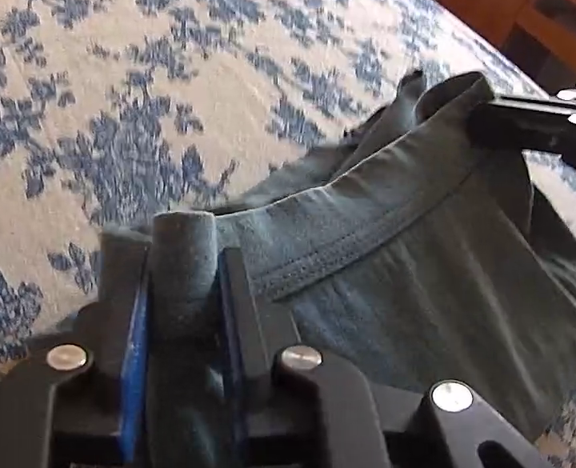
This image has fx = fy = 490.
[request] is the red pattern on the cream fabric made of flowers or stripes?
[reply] the pattern is floral, but it's blue rather than red.
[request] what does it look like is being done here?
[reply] a dark grey-green piece of clothing is being held by its edge, maybe to fold or straighten it.
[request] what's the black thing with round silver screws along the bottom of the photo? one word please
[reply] gripper
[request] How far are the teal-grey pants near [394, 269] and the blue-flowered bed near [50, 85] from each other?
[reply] Roughly 18.3 cm in a straight line.
